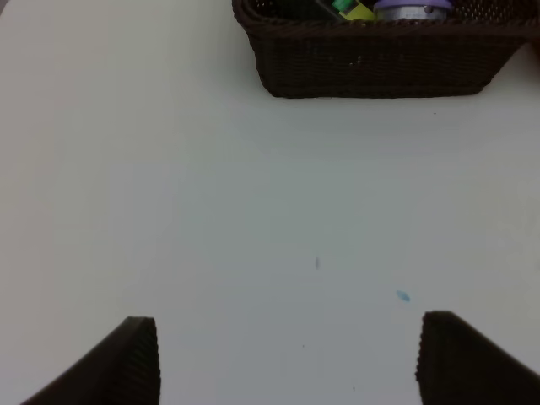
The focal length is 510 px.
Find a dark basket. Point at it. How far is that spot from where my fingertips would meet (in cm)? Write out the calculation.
Where the fingertips would meet: at (288, 330), depth ≈ 12.4 cm
Dark basket: at (380, 59), depth ≈ 49.3 cm
Ahead = object depth - fingertip depth = 49.3 - 12.4 = 36.9 cm
Right of the fingertips ≈ 9.8 cm
Down from the fingertips ≈ -17.0 cm
Distance = √(ahead² + right² + down²) = √(36.9² + 9.8² + (-17.0)²) = 41.8 cm
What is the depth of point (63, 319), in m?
0.383
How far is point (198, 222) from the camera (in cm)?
44.4
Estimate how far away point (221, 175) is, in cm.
47.8
